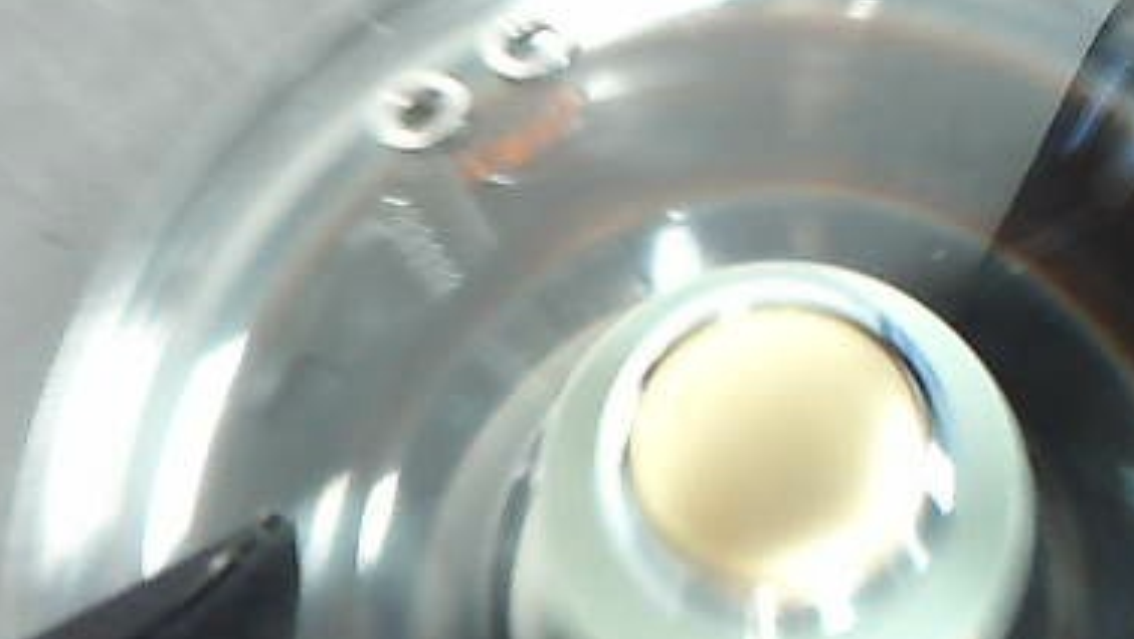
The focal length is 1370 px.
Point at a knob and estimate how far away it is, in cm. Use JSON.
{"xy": [770, 513], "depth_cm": 17.4}
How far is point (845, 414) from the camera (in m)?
0.18
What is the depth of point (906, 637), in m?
0.18
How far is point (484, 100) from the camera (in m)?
0.26
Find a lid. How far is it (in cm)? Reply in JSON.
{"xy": [315, 302], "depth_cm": 25.6}
